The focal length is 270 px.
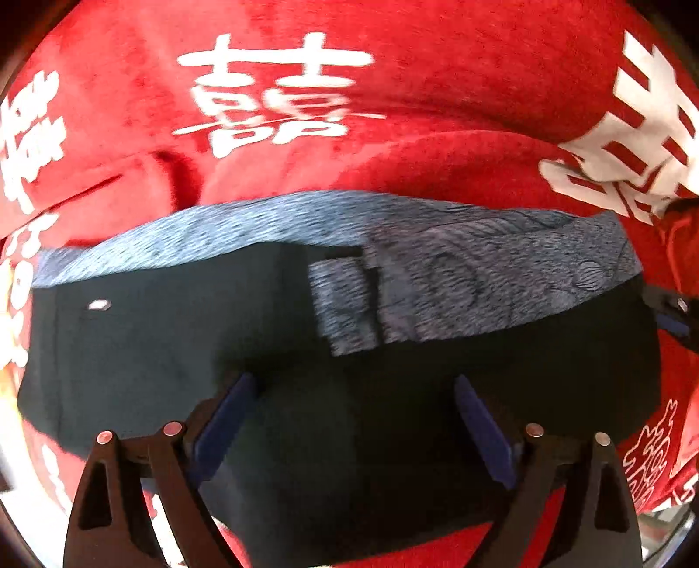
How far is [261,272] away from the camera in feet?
0.46

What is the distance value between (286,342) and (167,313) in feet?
0.27

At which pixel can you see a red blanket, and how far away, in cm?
(437, 88), 14.4 cm

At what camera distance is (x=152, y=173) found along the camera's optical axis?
19.2 centimetres

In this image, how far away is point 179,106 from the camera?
0.517 feet

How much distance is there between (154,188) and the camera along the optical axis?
0.19 m

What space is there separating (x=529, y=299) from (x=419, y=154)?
0.408 ft

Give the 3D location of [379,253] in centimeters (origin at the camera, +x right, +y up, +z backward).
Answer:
(1.4, 2.1, -13.1)

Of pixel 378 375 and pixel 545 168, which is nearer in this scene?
pixel 378 375

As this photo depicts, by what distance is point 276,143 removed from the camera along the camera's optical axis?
8.33 inches

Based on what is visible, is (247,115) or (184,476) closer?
(184,476)

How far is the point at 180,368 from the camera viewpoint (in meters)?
0.13

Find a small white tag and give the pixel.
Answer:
[99, 305]

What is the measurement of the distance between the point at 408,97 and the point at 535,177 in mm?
131

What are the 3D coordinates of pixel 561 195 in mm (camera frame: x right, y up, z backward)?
(195, 94, -180)

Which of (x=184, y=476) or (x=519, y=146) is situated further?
(x=519, y=146)

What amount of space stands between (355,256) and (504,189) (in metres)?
0.14

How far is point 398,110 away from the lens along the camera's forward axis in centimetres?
18.5

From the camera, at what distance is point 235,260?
14.2cm
